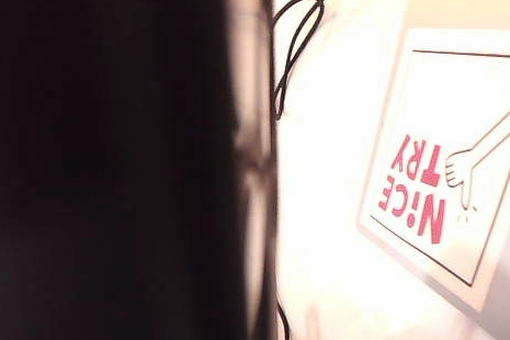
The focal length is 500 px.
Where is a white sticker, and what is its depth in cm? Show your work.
Location: (472, 95)
Edge pixels: (413, 264), (493, 31)
Size in the image = sqrt((493 - 413)^2 + (264 - 31)^2) = 246 px
True size: about 9.1 cm
Depth = focal length * true size / size in the image = 500 * 9.1 / 246 = 18.5 cm
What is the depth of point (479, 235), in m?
0.172
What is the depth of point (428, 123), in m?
0.202
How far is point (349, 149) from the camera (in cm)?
30.9
